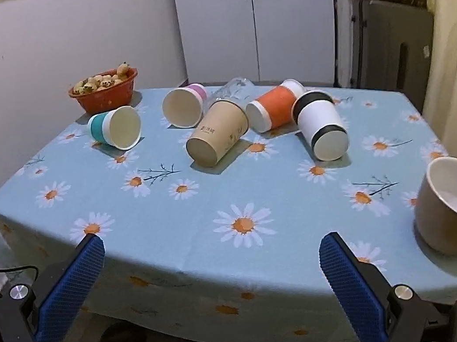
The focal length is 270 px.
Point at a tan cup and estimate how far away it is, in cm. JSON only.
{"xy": [224, 123], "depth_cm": 37.3}
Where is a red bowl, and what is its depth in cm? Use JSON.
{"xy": [107, 100], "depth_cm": 58.5}
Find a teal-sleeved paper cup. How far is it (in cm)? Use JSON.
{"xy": [116, 127], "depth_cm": 43.1}
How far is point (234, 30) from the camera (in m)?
1.569
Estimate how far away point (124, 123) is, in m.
0.443
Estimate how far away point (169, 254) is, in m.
0.266
